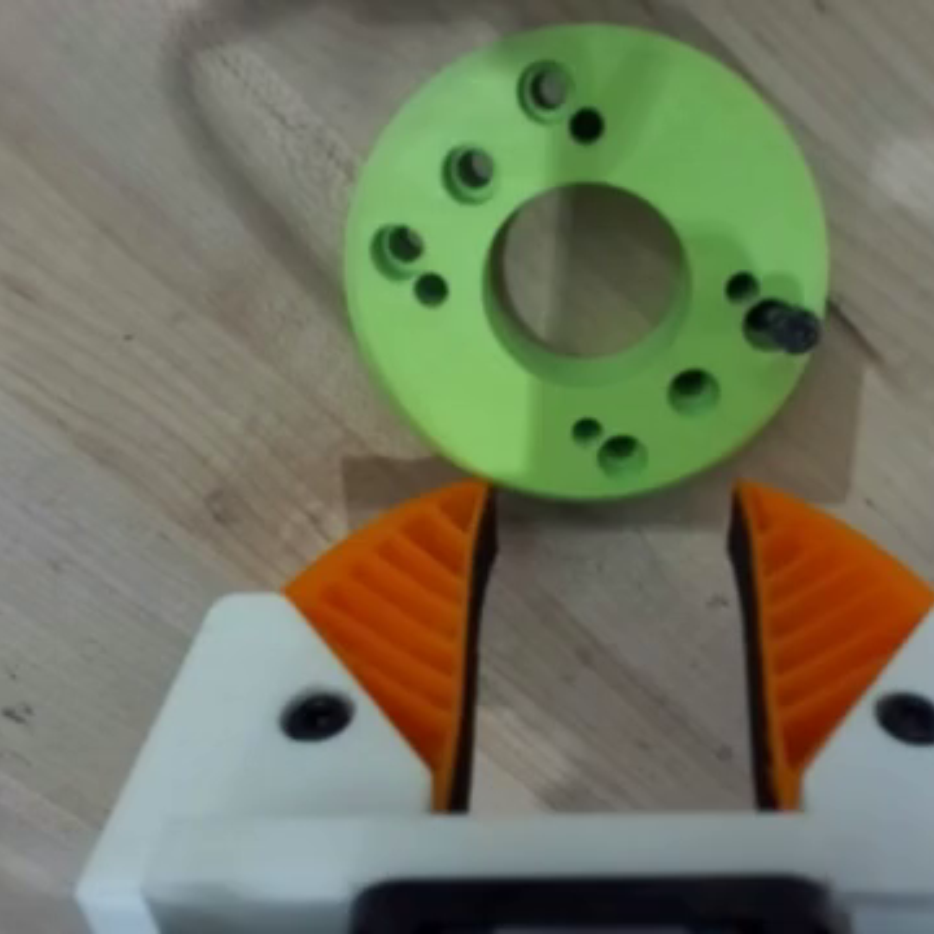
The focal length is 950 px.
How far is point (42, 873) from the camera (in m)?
0.26
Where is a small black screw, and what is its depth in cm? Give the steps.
Location: (787, 328)
Edge pixels: (747, 317), (819, 341)
Size in the image = sqrt((819 - 747)^2 + (341 - 317)^2) = 76 px
Real size: about 1.4 cm
Depth = focal length * real size / size in the image = 950 * 1.4 / 76 = 17.5 cm
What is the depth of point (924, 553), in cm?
21.9
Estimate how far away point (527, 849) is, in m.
0.09
